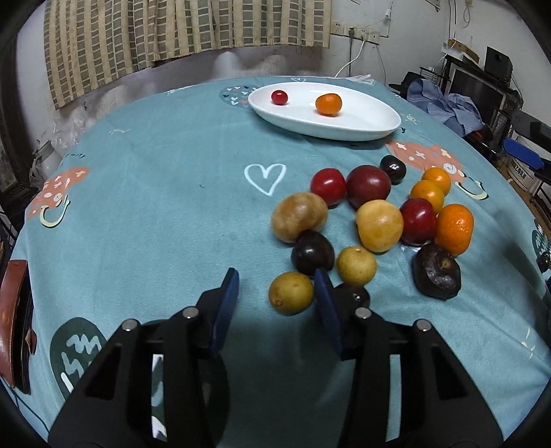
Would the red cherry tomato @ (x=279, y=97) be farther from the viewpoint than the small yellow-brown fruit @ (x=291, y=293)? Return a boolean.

True

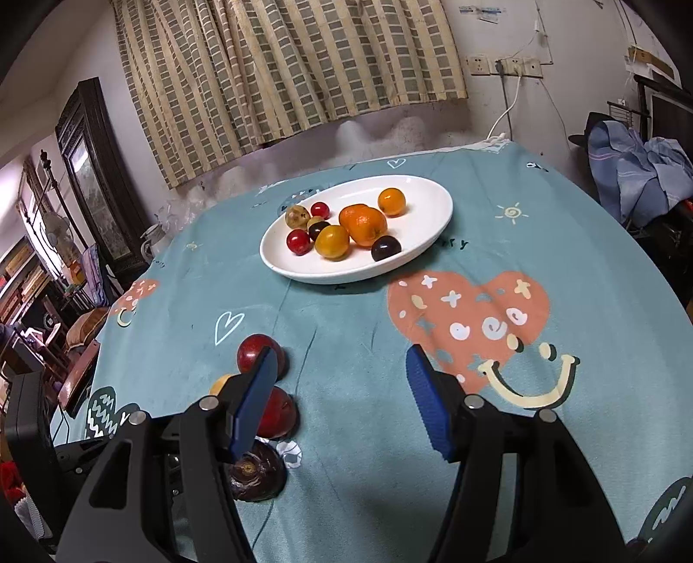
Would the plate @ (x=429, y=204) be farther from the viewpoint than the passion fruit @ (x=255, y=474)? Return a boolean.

True

